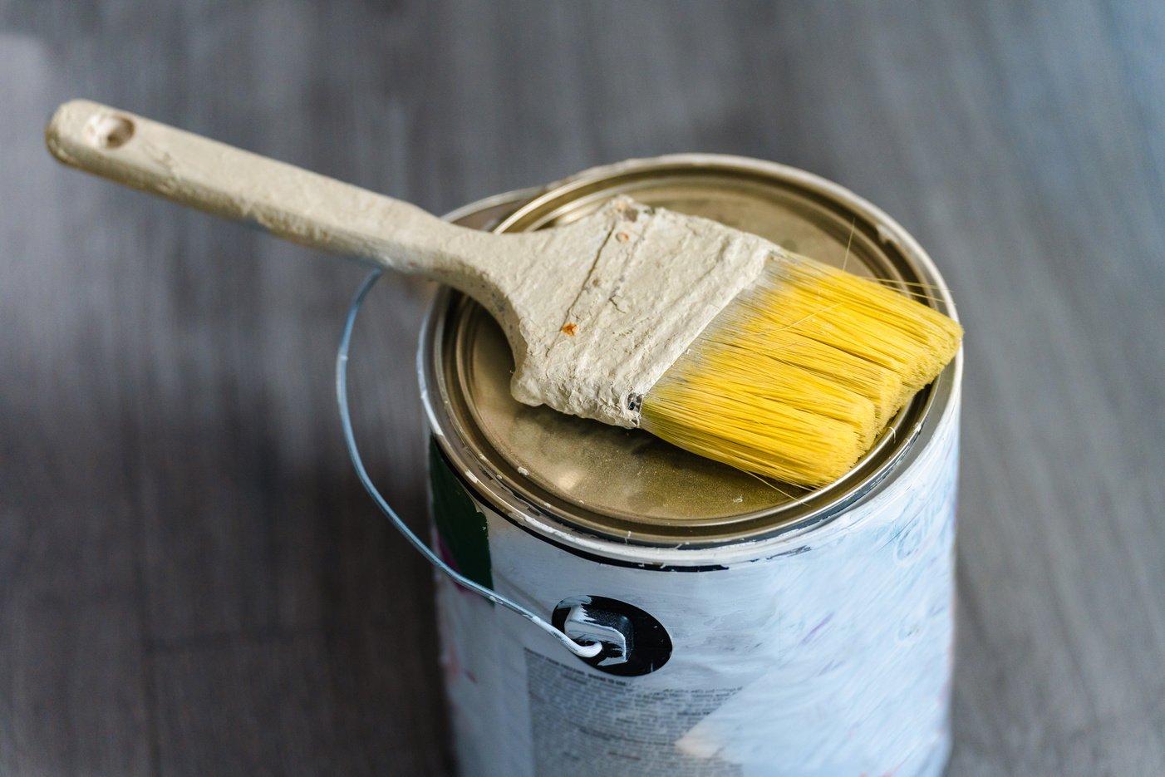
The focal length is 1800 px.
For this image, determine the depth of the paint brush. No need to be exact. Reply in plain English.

Maybe 0.53 metres.

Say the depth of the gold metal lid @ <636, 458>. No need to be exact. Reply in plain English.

Its depth is about 0.53 metres.

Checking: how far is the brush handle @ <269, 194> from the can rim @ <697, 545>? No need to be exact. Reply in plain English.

They're about 0.17 metres apart.

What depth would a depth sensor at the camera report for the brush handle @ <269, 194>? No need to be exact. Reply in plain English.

0.55 metres from the camera.

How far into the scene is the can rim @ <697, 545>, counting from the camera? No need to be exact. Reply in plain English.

Its depth is about 0.50 metres.

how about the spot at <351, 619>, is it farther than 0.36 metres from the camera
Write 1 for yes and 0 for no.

1

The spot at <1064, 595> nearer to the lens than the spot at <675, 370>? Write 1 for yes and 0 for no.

0

